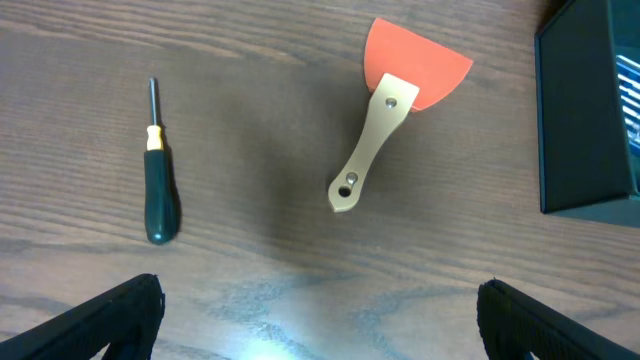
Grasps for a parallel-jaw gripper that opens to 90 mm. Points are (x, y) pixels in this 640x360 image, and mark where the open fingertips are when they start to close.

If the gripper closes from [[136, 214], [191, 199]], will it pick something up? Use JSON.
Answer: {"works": true}

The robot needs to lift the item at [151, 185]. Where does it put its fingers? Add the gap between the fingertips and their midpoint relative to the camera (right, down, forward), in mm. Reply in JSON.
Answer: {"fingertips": [[138, 187], [186, 179]], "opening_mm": 40, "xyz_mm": [-133, 3, 269]}

